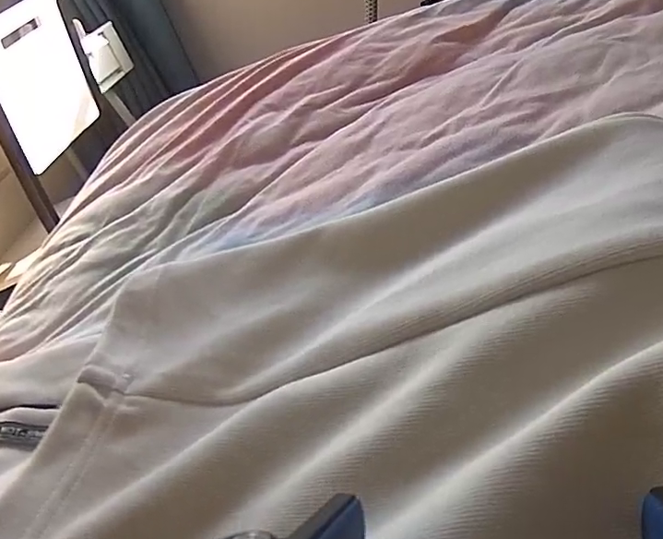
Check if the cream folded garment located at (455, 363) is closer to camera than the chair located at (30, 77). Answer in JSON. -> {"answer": true}
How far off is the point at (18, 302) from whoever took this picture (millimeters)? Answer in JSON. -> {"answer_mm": 584}
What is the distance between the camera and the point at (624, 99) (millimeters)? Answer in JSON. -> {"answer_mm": 385}
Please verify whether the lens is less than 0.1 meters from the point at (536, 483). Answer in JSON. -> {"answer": false}
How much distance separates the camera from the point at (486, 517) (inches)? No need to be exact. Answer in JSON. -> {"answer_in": 6}
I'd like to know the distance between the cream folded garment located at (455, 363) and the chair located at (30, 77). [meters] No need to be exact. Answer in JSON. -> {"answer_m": 1.47}
